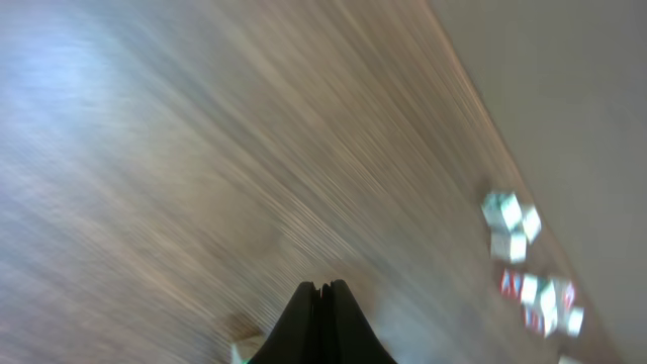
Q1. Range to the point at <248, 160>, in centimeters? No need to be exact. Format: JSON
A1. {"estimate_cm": 27}

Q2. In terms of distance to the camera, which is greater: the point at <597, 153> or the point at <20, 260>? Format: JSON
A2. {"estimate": "point at <597, 153>"}

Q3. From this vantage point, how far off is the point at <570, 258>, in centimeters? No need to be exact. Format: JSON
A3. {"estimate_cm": 51}

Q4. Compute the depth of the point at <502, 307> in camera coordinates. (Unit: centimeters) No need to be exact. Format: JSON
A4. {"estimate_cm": 45}

